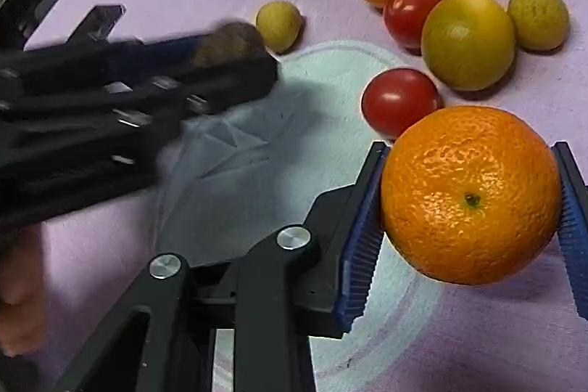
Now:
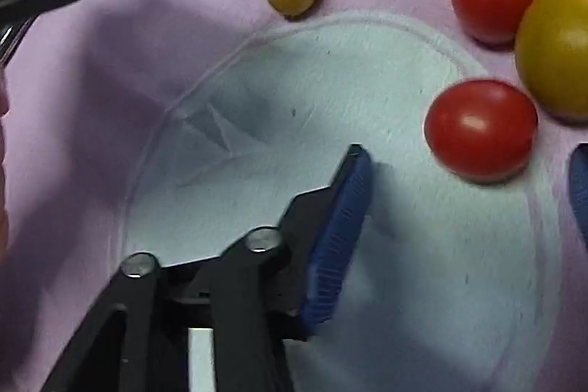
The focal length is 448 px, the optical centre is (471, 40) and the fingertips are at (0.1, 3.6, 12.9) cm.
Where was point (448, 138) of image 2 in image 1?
[374, 109]
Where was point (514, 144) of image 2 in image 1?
[423, 110]
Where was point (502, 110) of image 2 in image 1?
[412, 87]
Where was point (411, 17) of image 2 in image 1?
[362, 40]
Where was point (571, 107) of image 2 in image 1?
[461, 82]
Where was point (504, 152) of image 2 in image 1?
[415, 116]
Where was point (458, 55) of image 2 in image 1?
[393, 61]
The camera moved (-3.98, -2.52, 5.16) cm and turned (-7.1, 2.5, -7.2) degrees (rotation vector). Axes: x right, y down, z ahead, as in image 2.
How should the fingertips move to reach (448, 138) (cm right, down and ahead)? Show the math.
Match in image 1: (374, 109)
Lens distortion: small
Without the rotation = (374, 109) rotated by (7.1, -2.5, 7.2) degrees = (350, 40)
Disparity in x = 350 - 448 = -98 px
Pixels from centre = 350 - 471 = -121 px
Depth = (focal length * move right - pixels from centre * move ahead) / disparity = (448 * (-3.98) - (-121) * 5.16) / (-98) = (-1783.04 - (-624.36)) / (-98) = -1158.68 / (-98) = 11.8 cm
Right of the camera = (x - centre x) * depth / focal length = (448 - 471) * 11.8 / 448 = -0.6 cm
Down from the camera = (y - centre y) * depth / focal length = (138 - 40) * 11.8 / 448 = 2.6 cm
Offset = (right, down, depth) - fingertips = (-0.6, 2.6, 11.8) - (0.1, 3.6, 12.9) = (-0.7, -1.0, -1.1) cm
Between the fingers? maybe
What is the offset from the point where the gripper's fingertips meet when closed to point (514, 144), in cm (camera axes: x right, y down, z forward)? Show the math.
Match in image 1: (423, 110)
Lens distortion: small
Without the rotation = (423, 110) rotated by (7.1, -2.5, 7.2) degrees = (399, 47)
Disparity in x = 399 - 514 = -115 px
Pixels from centre = 399 - 471 = -72 px
Depth = (focal length * move right - pixels from centre * move ahead) / disparity = (448 * (-3.98) - (-72) * 5.16) / (-115) = (-1783.04 - (-371.52)) / (-115) = -1411.52 / (-115) = 12.3 cm
Right of the camera = (x - centre x) * depth / focal length = (514 - 471) * 12.3 / 448 = 1.2 cm
Down from the camera = (y - centre y) * depth / focal length = (144 - 40) * 12.3 / 448 = 2.9 cm
Offset = (right, down, depth) - fingertips = (1.2, 2.9, 12.3) - (0.1, 3.6, 12.9) = (1.1, -0.7, -0.6) cm
Between the fingers? yes
